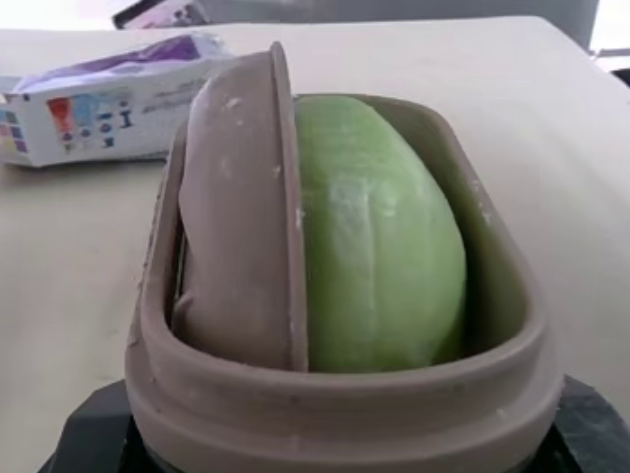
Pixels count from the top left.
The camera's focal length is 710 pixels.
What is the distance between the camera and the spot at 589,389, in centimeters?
7.5

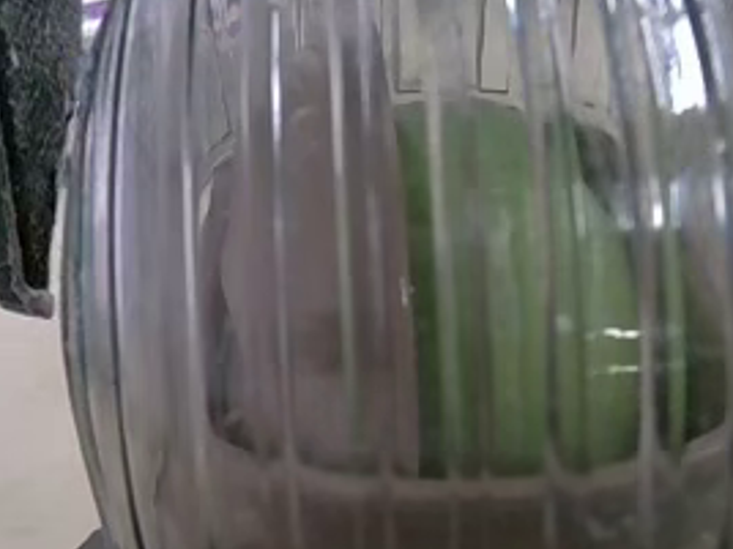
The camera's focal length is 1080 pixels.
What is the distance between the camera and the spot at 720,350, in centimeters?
5.6

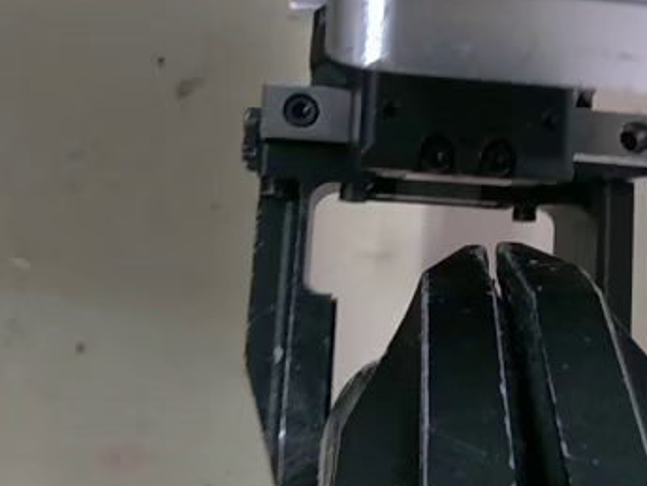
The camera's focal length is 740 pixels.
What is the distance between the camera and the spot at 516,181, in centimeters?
11.3

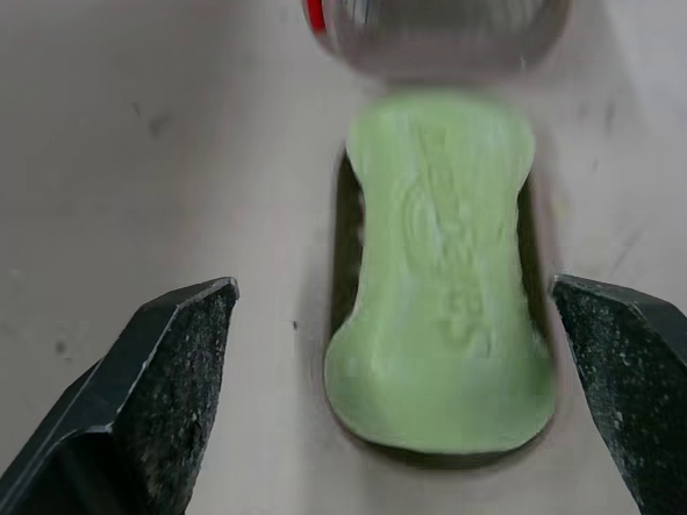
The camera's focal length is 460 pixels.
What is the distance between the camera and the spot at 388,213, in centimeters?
11.0

